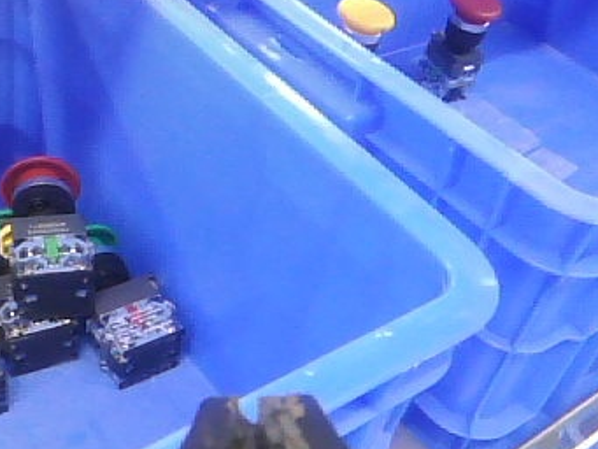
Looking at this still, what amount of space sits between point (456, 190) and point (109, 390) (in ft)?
0.604

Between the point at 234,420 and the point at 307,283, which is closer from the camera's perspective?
the point at 234,420

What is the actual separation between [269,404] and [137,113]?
28.2cm

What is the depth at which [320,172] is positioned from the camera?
297 mm

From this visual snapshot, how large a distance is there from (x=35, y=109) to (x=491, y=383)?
0.281 meters

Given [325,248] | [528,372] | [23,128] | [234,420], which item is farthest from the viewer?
[23,128]

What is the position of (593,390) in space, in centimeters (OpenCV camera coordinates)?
(15.2, 8.6, 45.2)

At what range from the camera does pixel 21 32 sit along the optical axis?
0.451 meters

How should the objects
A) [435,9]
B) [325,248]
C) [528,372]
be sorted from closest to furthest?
[325,248] → [528,372] → [435,9]

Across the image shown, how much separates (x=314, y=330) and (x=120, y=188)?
143 millimetres

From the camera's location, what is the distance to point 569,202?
300 millimetres

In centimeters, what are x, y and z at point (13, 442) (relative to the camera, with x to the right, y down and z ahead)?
(-12.4, 9.5, 36.5)

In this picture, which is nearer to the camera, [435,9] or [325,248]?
[325,248]

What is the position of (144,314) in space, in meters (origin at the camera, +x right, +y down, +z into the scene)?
(-0.072, 0.042, 0.394)

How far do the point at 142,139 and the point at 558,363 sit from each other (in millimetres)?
210

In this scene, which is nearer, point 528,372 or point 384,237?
point 384,237

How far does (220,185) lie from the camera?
0.348 metres

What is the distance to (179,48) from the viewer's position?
0.342m

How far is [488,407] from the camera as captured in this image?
1.256ft

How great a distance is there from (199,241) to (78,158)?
0.359ft

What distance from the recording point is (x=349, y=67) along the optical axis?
34.7 cm

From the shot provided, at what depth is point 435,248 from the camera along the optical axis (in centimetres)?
26.8

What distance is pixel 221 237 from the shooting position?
359mm
